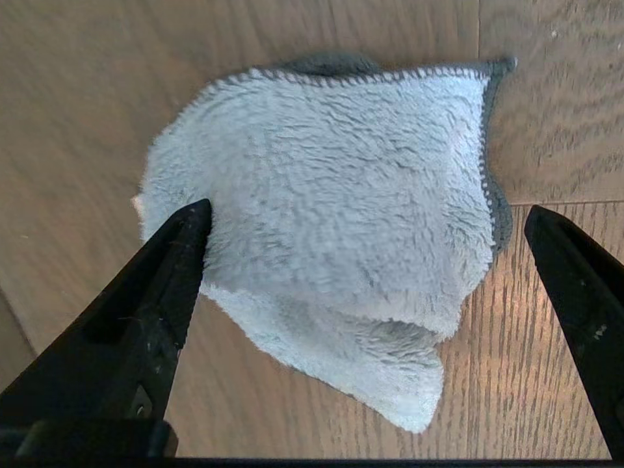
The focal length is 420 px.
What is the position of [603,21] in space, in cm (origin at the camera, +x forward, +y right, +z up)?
(12.0, 8.6, 6.3)

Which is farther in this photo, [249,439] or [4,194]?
[249,439]

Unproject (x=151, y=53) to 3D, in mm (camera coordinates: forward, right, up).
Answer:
(152, -56, 63)

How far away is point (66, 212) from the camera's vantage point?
19.2 centimetres

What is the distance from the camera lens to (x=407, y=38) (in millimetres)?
133

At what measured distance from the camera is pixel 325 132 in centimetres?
11.7

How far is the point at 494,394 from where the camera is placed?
192 mm

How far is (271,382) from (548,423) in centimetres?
13.6

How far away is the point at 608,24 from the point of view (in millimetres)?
120

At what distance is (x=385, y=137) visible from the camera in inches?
4.56

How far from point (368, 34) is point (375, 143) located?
0.043 m

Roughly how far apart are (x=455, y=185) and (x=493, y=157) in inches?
1.36

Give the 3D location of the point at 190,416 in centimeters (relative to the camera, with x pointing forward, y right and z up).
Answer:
(24.0, -6.8, -10.3)

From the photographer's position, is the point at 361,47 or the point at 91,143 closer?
the point at 361,47

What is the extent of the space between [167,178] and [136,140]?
0.131 ft

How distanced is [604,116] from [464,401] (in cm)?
13.8

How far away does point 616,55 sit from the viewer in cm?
12.3

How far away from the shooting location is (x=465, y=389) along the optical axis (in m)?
0.194

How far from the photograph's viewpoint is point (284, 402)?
221 mm

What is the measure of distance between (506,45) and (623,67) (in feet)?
0.118

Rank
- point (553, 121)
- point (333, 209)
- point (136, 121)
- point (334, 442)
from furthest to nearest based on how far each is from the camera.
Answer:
point (334, 442), point (136, 121), point (553, 121), point (333, 209)

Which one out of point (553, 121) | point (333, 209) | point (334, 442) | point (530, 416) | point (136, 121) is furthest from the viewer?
point (334, 442)
